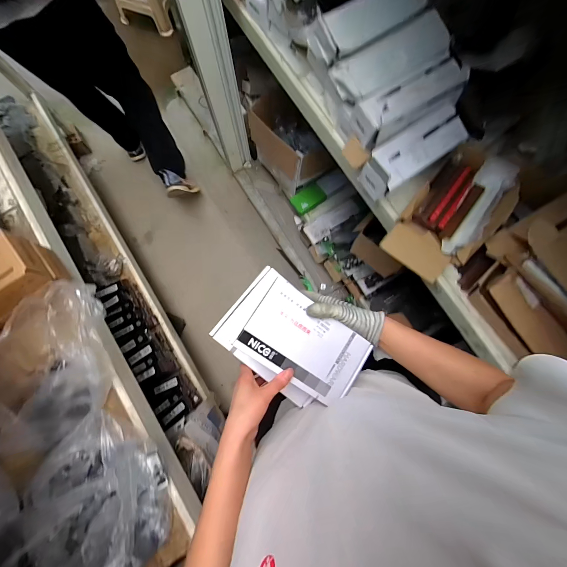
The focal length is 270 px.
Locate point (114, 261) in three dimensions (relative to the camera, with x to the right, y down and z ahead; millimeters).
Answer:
(-691, -89, 1088)

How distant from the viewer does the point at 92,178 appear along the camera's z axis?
156.7cm

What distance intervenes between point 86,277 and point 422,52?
1.232 metres

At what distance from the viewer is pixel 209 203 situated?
1.567 metres

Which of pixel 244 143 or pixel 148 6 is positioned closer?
pixel 244 143

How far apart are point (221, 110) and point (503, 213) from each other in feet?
3.310

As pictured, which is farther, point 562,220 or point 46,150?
point 46,150

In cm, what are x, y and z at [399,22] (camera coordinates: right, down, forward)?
(26.7, -60.2, 61.4)

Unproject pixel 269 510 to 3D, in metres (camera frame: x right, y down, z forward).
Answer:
(-0.013, 0.221, 0.259)

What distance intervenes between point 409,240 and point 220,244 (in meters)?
1.197

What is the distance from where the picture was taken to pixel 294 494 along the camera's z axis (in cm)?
25.5

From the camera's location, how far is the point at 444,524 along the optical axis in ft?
0.538

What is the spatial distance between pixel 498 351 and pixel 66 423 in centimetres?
96.0

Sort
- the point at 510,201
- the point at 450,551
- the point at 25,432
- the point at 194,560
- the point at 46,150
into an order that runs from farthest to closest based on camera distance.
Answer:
the point at 46,150 → the point at 510,201 → the point at 25,432 → the point at 194,560 → the point at 450,551

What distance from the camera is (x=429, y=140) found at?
0.625 m

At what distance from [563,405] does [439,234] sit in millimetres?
493

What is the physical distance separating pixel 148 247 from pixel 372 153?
1.282 m

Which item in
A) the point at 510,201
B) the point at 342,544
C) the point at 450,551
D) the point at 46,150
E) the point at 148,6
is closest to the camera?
the point at 450,551

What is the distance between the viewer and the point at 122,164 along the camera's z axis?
155.2 centimetres

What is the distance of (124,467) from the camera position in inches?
19.69

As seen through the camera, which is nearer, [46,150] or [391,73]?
[391,73]

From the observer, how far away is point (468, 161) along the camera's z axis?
635 millimetres

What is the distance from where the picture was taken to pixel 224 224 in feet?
5.136
